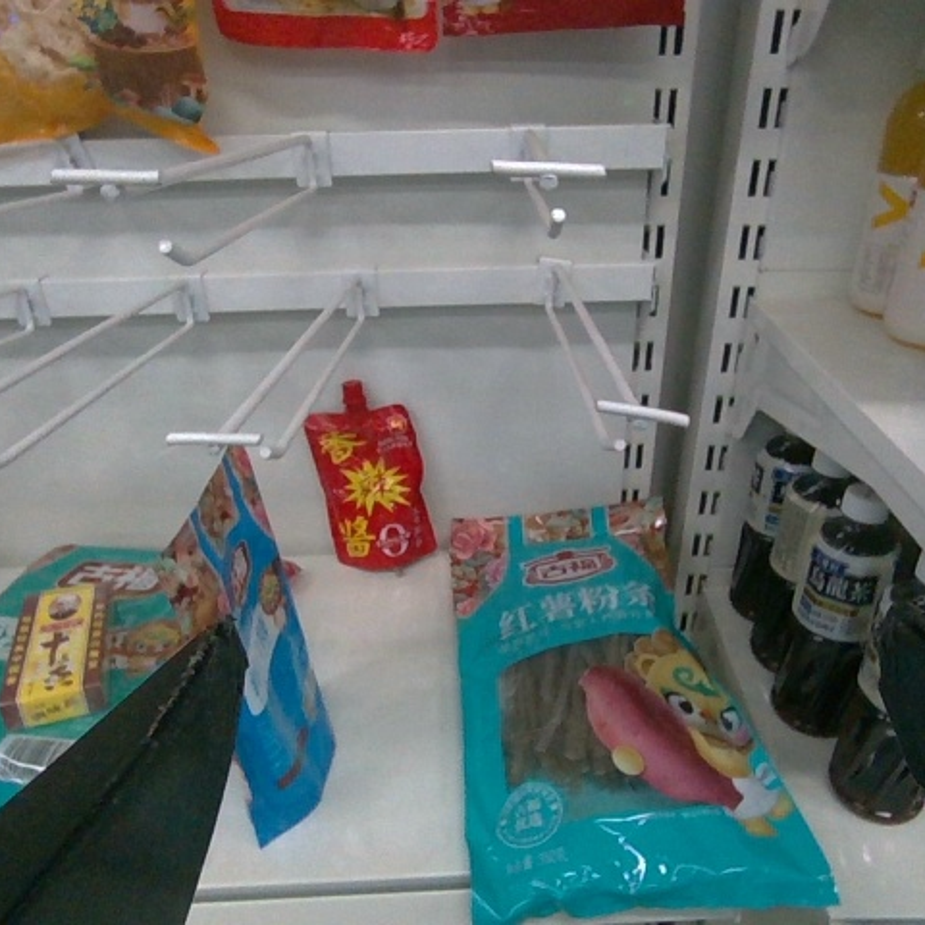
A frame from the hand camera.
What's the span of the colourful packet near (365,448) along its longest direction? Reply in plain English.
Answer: Looks like 175 mm.
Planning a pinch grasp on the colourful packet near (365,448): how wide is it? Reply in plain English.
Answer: Probably around 92 mm.
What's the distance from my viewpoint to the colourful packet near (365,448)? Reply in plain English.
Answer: Approximately 683 mm.
